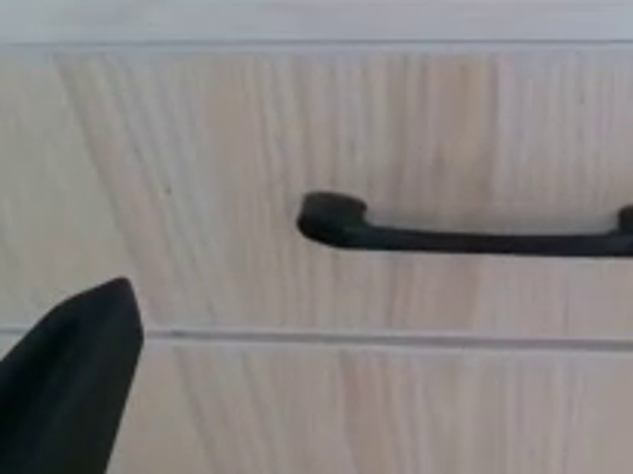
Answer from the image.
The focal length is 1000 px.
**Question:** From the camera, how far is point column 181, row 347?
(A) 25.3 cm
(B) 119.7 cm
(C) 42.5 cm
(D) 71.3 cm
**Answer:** C

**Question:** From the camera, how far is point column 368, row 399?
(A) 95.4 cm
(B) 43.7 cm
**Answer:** B

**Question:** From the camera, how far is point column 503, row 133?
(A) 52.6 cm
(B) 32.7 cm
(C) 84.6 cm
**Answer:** B

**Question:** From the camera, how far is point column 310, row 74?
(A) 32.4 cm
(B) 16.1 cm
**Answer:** A

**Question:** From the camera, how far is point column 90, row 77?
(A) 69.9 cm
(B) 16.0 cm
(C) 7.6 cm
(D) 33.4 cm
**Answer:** D

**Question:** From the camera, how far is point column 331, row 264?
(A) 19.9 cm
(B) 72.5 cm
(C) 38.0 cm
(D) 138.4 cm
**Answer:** C

